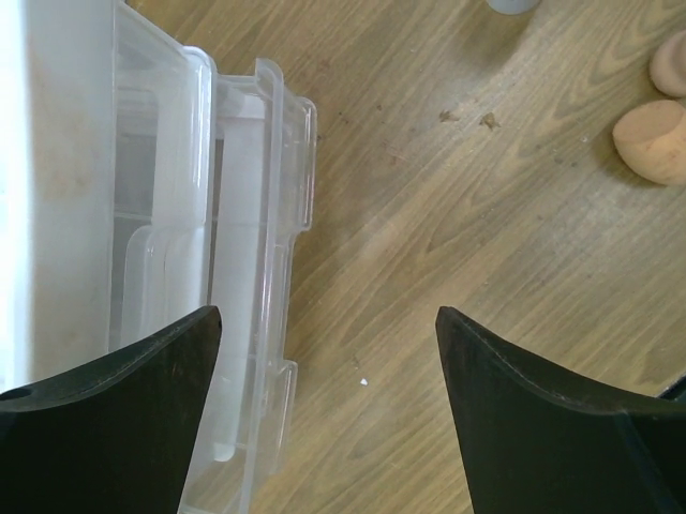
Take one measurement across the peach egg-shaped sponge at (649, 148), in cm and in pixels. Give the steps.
Real size ≈ 4.7 cm
Endpoints: (649, 103), (649, 179)
Size in the image = 179 − 103 = 76 px
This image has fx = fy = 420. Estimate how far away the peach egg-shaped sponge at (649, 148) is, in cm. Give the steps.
Distance from the camera = focal length × real size / size in the image = 420 × 4.7 / 76 = 26.0 cm
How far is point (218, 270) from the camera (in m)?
0.26
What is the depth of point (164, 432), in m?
0.10
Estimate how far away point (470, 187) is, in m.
0.30
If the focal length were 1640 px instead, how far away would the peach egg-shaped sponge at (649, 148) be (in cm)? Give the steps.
Distance from the camera = focal length × real size / size in the image = 1640 × 4.7 / 76 = 101.4 cm
